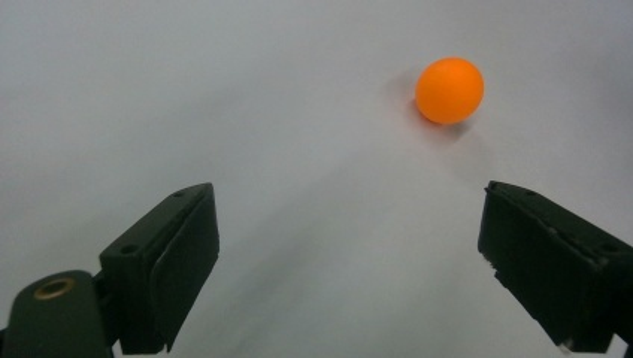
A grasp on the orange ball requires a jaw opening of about 3.8 cm.
